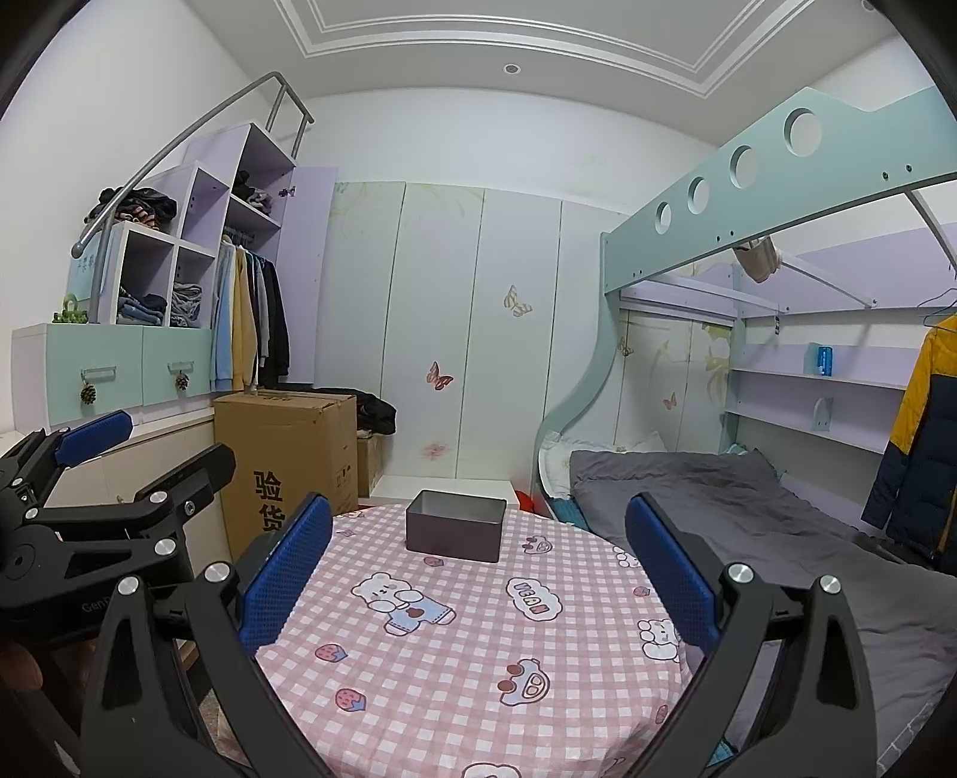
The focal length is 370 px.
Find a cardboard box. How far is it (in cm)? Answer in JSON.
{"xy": [370, 447], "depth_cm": 147.4}
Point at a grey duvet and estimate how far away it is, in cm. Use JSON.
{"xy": [725, 498], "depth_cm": 115.4}
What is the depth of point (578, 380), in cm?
176.0
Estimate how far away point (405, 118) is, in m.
1.61
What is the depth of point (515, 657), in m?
0.31
